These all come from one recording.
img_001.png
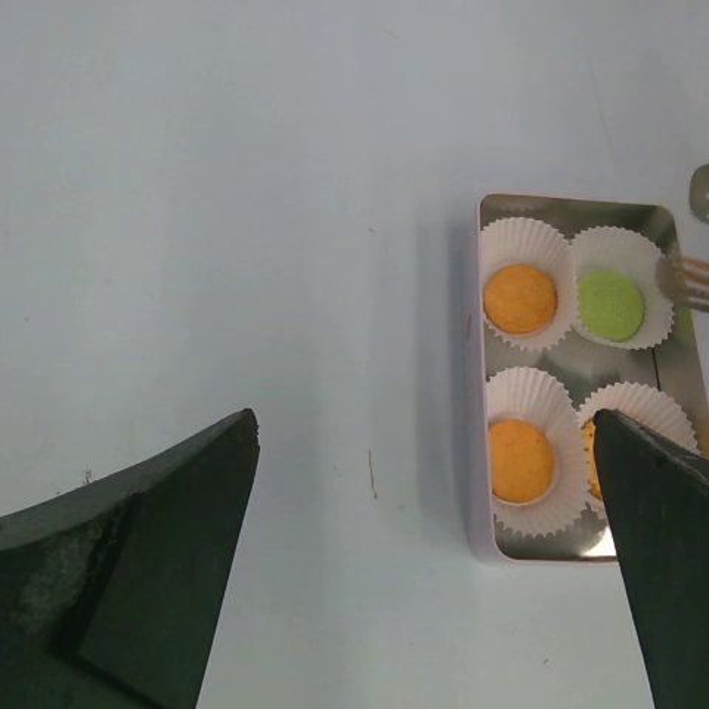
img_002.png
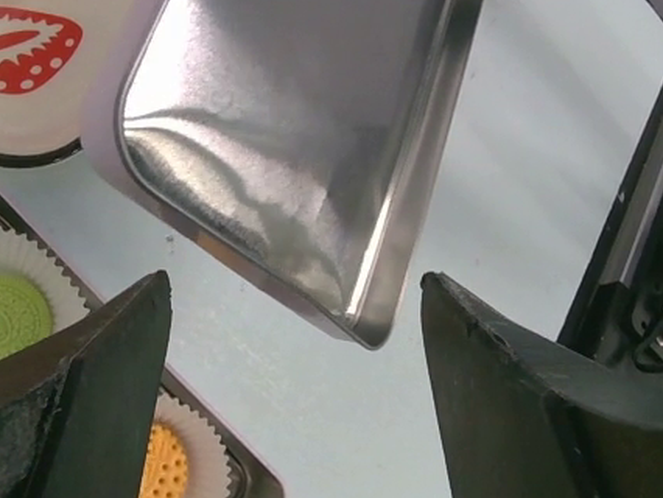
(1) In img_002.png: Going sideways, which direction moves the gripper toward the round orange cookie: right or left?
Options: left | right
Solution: left
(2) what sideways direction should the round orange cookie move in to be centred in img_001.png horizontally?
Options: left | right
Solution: left
